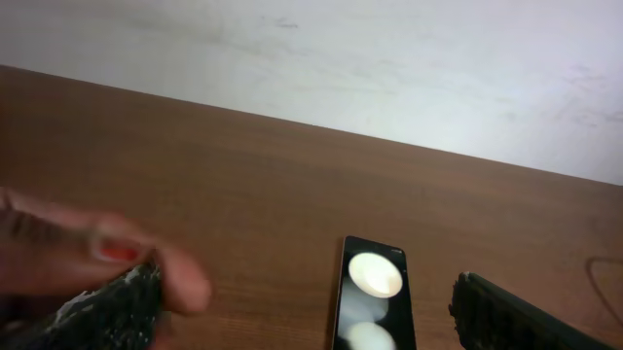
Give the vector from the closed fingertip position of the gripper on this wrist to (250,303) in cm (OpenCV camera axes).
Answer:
(-5.3, 7.9, 18.1)

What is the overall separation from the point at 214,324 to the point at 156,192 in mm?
187

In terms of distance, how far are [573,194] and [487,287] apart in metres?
0.688

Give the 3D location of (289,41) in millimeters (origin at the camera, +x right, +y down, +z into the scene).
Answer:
(-39, -234, 547)

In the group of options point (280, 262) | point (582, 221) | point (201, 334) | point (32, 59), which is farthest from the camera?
point (32, 59)

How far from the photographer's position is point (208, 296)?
274 millimetres

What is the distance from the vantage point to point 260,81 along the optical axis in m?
0.585

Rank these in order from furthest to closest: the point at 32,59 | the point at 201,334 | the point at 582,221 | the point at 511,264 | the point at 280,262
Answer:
the point at 32,59 → the point at 582,221 → the point at 511,264 → the point at 280,262 → the point at 201,334

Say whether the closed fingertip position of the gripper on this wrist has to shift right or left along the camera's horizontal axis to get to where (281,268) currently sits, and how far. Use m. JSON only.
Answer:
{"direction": "left", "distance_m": 0.029}

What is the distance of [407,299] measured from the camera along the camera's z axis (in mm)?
308

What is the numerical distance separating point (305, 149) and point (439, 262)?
277mm

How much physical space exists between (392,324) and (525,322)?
23.8 cm

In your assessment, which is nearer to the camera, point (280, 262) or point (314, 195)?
point (280, 262)

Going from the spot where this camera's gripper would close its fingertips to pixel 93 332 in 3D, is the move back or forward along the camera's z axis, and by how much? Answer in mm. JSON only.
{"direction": "back", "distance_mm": 28}

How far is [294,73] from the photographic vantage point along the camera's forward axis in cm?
57.6

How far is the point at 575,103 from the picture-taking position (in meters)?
0.591

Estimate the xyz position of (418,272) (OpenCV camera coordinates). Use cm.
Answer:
(11.7, 10.7, 34.7)

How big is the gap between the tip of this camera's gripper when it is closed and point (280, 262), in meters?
0.236

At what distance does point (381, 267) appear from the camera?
335 mm

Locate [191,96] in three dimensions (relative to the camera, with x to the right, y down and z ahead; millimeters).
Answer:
(-232, -152, 605)

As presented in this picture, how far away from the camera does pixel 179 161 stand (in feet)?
1.427

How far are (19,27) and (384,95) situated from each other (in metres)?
0.654

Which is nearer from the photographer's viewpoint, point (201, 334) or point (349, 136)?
point (201, 334)

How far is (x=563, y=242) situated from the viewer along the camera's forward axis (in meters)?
0.457

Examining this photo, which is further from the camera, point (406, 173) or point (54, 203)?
point (406, 173)

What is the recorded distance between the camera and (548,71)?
56.2 centimetres

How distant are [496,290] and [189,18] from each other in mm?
597
